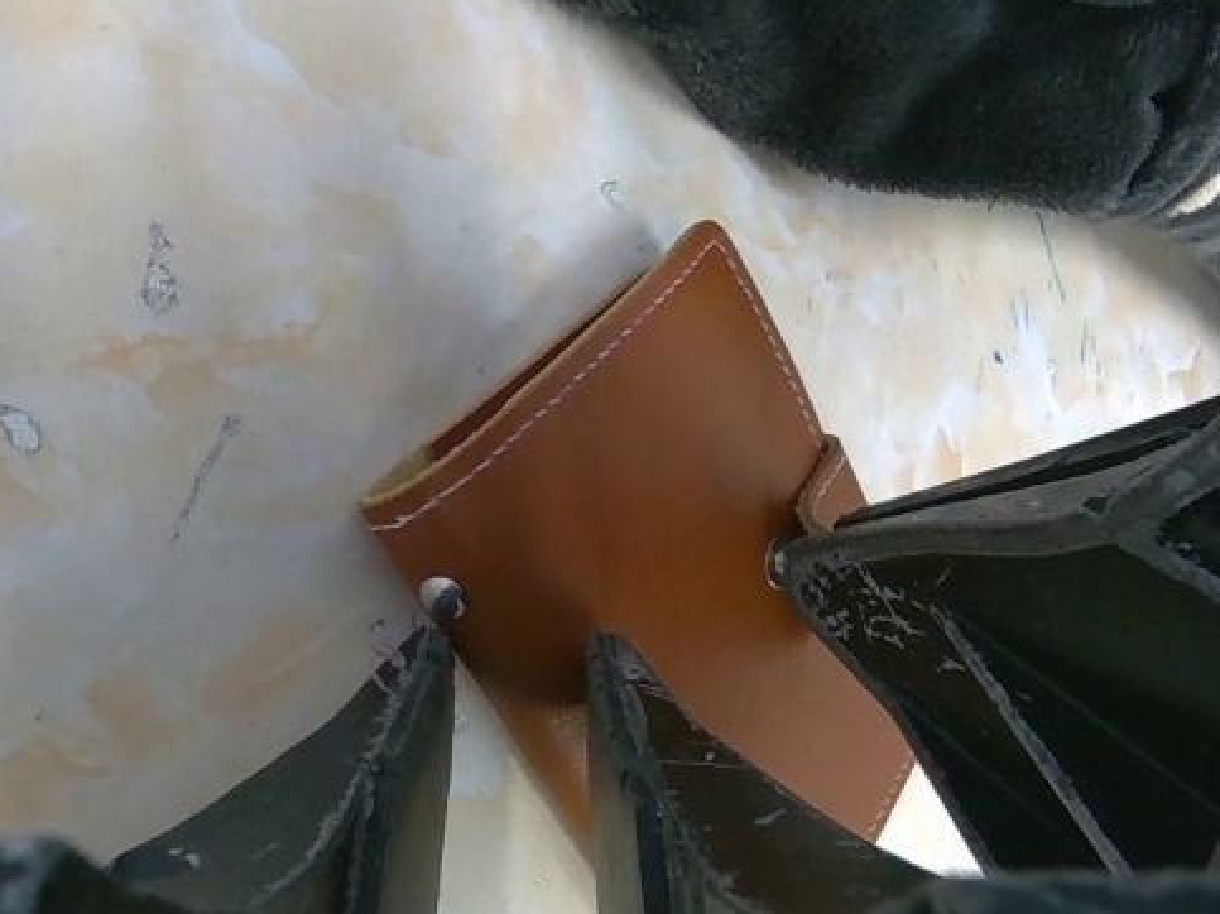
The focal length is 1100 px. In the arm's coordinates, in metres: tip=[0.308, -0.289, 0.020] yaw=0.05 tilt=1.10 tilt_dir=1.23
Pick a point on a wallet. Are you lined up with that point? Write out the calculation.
Wallet: pixel (592, 506)
Going straight down, the gripper lands at: (510, 658)
Error right in the image ≈ 0.009 m
Error up in the image ≈ 0.021 m
Image right, in the arm's axes = (cos(yaw), sin(yaw)) = (cos(0.05), sin(0.05)) = (0.999, 0.050)
Image up, in the arm's axes = (-sin(yaw), cos(yaw)) = (-0.050, 0.999)
Move = error right * image right + error up * image up = 0.009 * (0.999, 0.050) + 0.021 * (-0.050, 0.999) = (0.008, 0.021) m
New position = tip + move = (0.308, -0.289) + (0.008, 0.021) = (0.316, -0.268) m
Length of the move = sqrt(0.008^2 + 0.021^2) = 0.022 m
Lined up (within 0.02 m)? 0.022 >= 0.02, so no
